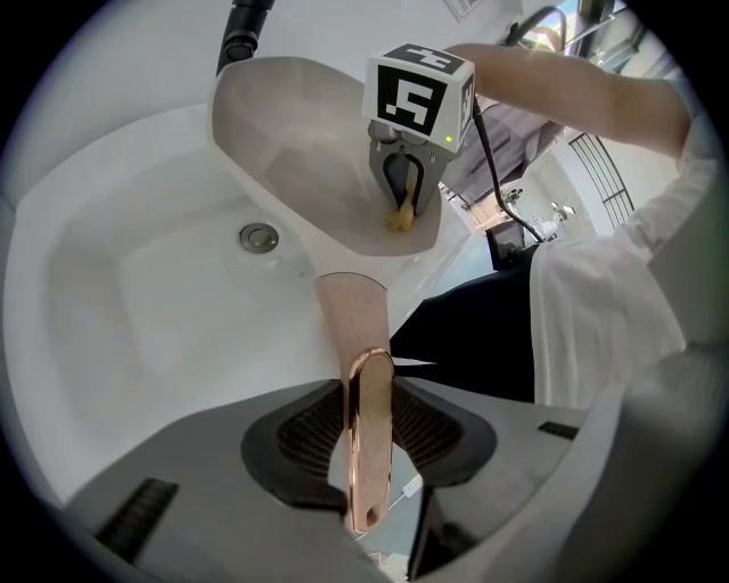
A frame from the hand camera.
Quick one: the spot at pixel column 228, row 293 nearer the lens than the spot at pixel column 465, row 181?
a) Yes b) No
Answer: a) Yes
distance from camera to the spot at pixel column 255, row 301?
a) 189 millimeters b) 385 millimeters
Answer: a) 189 millimeters
Say the depth of the spot at pixel column 385, row 433.
a) 43 millimeters b) 402 millimeters c) 91 millimeters d) 191 millimeters
Answer: c) 91 millimeters
Depth to the spot at pixel column 426, row 158, please.
a) 103 millimeters b) 158 millimeters
Answer: b) 158 millimeters
the depth at the spot at pixel column 391, row 146?
a) 96 millimeters b) 164 millimeters c) 478 millimeters d) 280 millimeters
Answer: b) 164 millimeters
